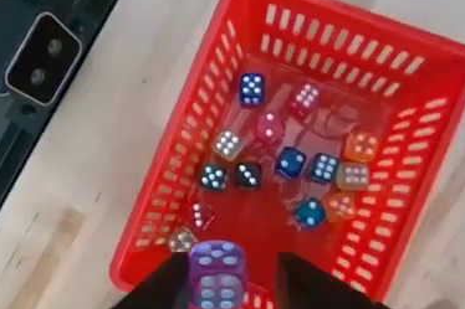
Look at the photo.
> what sideways direction should the basket seen at (394,73) move in to be centred in the image horizontally?
left
> Keeping the basket seen at (394,73) where it is, which way must the dice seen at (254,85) be moved to reach it, right or left?
right
> To narrow the gripper's gap from the red die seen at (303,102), is a move to the left or to the right needed?
right
> If the gripper travels 0.045 metres the way it's pointing, do its fingertips stop short of the point level with the basket seen at (394,73)? Answer yes or no.
Yes
> what vertical direction in the picture gets the gripper closer to the dice, down or up?
up
